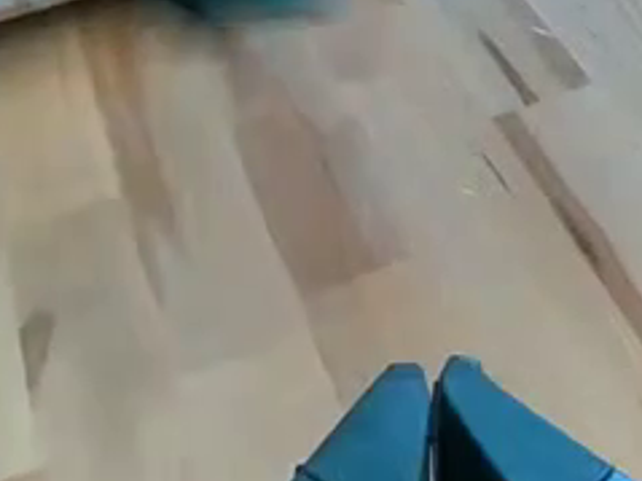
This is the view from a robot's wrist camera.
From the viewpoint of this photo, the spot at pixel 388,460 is 7.6 cm away.
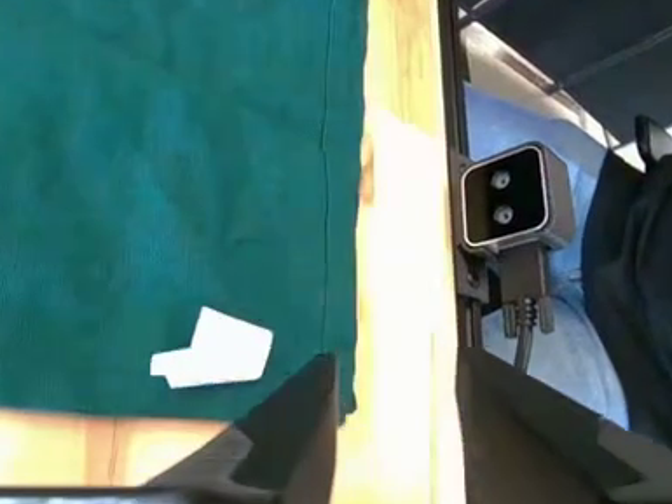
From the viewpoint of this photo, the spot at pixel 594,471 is 5.9 cm away.
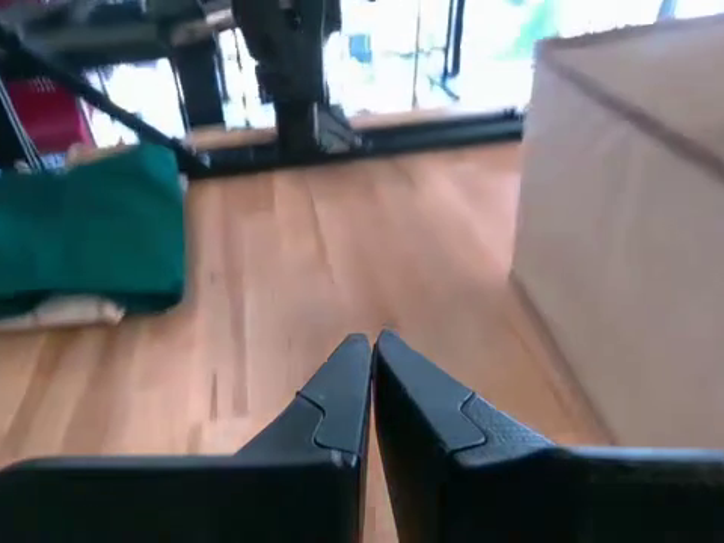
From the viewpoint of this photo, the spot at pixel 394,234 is 53.8 cm away.
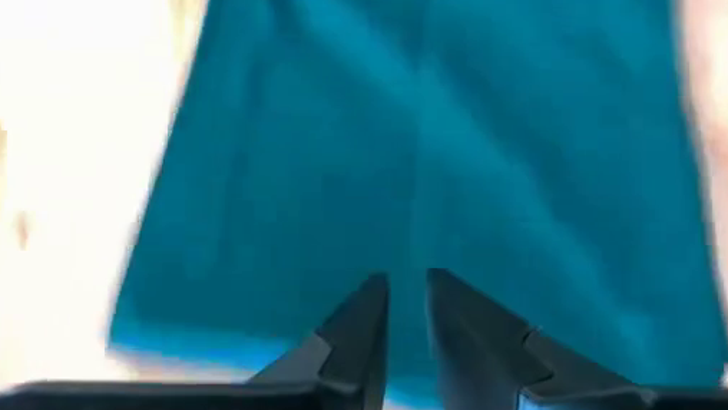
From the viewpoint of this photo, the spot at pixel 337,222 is 18.9 cm away.
